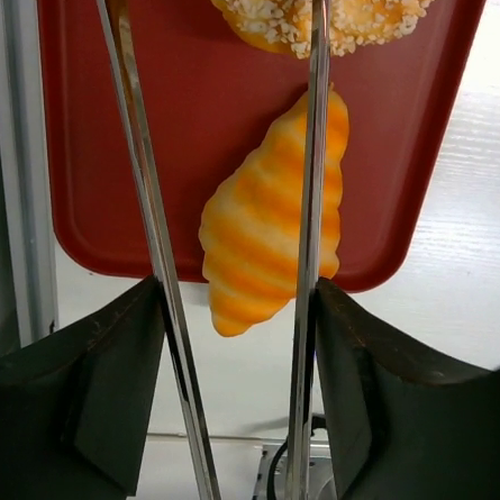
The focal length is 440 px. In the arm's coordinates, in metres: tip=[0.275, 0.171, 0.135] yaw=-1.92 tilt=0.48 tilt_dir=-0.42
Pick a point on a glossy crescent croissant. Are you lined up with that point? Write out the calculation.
Glossy crescent croissant: at (250, 218)
Going straight down, the gripper lands at: (237, 200)
Offset right in the picture ≈ 0.006 m
Offset up in the picture ≈ -0.007 m
Picture right, in the arm's axes = (cos(yaw), sin(yaw)) = (cos(-1.92), sin(-1.92)) = (-0.342, -0.940)
Picture up, in the arm's axes = (-sin(yaw), cos(yaw)) = (0.940, -0.342)
Move = offset right × picture right + offset up × picture up = 0.006 × (-0.342, -0.940) + (-0.007) × (0.940, -0.342) = (-0.009, -0.003) m
New position = tip + move = (0.275, 0.171) + (-0.009, -0.003) = (0.266, 0.168) m
Length of the move = √((-0.009)² + (-0.003)²) = 0.009 m
Lined up (within 0.02 m)? 0.009 < 0.02, so yes
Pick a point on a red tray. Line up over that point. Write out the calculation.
Red tray: at (215, 90)
Going straight down, the gripper lands at: (237, 200)
Offset right in the picture ≈ -0.011 m
Offset up in the picture ≈ 0.053 m
Picture right, in the arm's axes = (cos(yaw), sin(yaw)) = (cos(-1.92), sin(-1.92)) = (-0.342, -0.940)
Picture up, in the arm's axes = (-sin(yaw), cos(yaw)) = (0.940, -0.342)
Move = offset right × picture right + offset up × picture up = -0.011 × (-0.342, -0.940) + 0.053 × (0.940, -0.342) = (0.054, -0.008) m
New position = tip + move = (0.275, 0.171) + (0.054, -0.008) = (0.329, 0.163) m
Length of the move = √(0.054² + (-0.008)²) = 0.055 m
Lined up already (within 0.02 m)? 0.055 ≥ 0.02, so no
